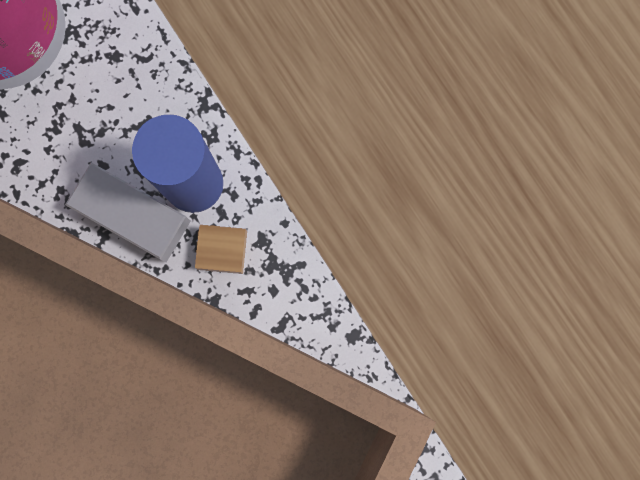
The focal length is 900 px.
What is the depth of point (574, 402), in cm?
118.8
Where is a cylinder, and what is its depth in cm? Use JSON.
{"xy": [178, 162], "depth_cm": 37.9}
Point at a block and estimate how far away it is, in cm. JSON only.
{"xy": [128, 212], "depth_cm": 43.8}
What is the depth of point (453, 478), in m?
0.44
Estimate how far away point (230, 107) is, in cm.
123.0
